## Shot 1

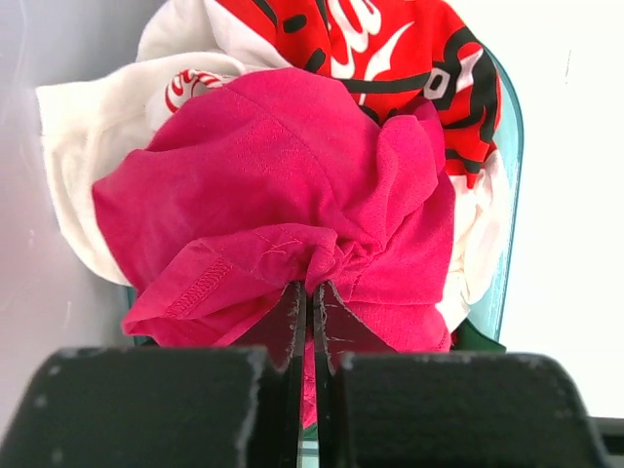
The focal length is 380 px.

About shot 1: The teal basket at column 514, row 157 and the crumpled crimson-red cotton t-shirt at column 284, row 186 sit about 6.2 inches from each other.
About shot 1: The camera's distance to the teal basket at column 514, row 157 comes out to 8.9 inches.
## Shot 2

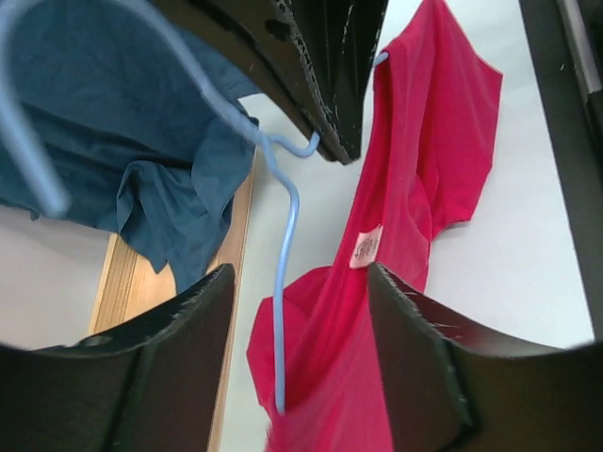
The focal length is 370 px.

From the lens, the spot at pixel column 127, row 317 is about 23.1 inches away.
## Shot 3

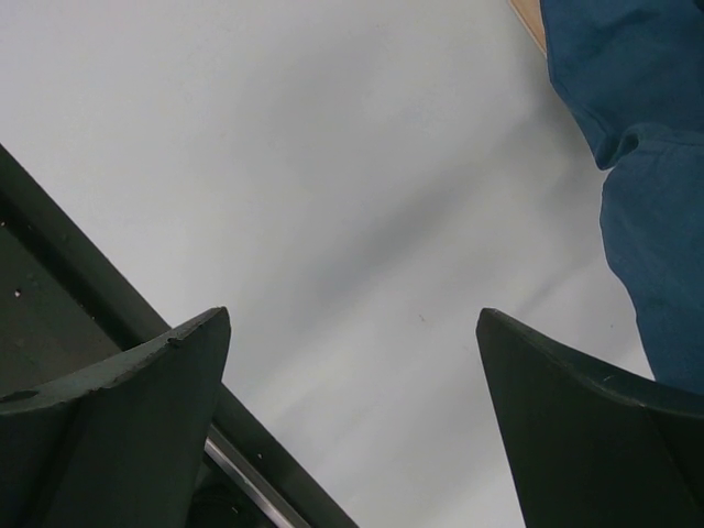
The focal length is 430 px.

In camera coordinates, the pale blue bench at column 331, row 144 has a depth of 13.7 inches.
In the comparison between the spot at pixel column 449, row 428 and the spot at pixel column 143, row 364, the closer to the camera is the spot at pixel column 143, row 364.
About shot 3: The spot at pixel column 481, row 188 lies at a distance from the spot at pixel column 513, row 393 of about 10.5 inches.
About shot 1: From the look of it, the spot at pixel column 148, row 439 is 1.2 inches from the camera.
